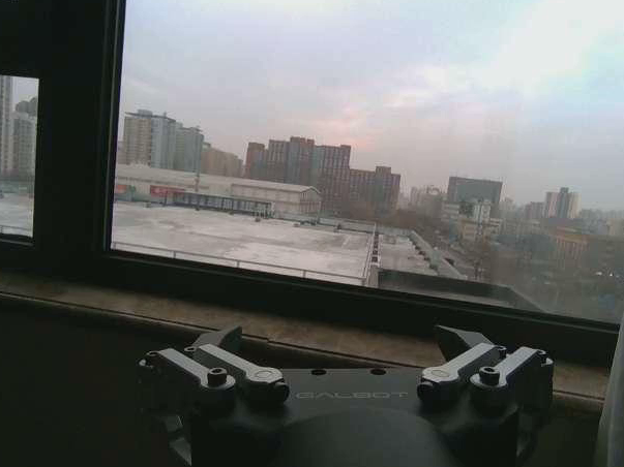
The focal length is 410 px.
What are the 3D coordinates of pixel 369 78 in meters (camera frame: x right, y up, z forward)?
(0.077, 0.208, 0.549)

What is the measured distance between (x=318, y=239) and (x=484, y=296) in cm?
23.9

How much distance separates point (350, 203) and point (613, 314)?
0.37 m

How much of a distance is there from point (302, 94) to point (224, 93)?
112 millimetres

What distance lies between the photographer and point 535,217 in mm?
532

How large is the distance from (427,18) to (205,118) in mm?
331

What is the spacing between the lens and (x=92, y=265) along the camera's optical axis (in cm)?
61.0

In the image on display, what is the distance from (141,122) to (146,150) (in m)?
0.04

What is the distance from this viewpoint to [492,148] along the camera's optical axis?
538mm

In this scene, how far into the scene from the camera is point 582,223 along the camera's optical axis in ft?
1.73

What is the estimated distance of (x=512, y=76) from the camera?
0.53m

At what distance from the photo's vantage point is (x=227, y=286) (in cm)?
57.3

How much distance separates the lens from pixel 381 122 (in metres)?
0.55

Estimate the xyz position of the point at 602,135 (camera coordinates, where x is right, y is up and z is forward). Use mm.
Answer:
(381, 128, 529)

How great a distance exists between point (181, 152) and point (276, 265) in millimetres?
221

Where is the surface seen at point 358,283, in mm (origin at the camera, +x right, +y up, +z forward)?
(65, -71, 575)

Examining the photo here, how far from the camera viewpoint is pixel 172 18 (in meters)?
0.61

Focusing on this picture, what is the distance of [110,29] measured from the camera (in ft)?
1.94
